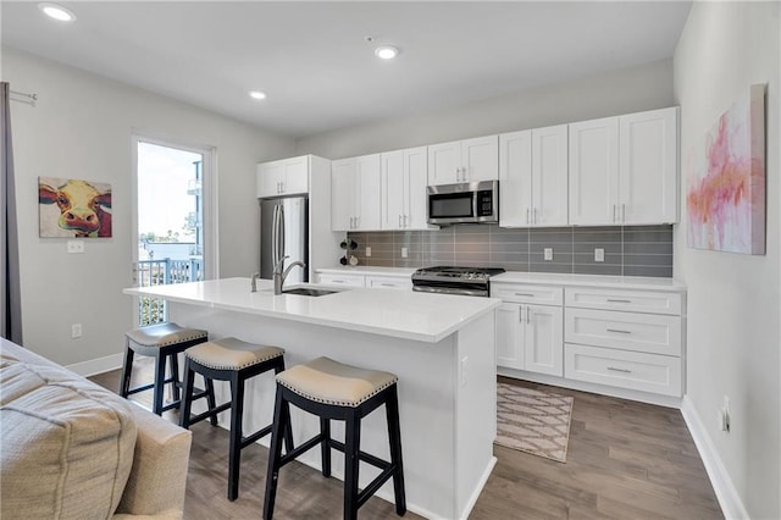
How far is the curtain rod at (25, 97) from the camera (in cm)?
307.6
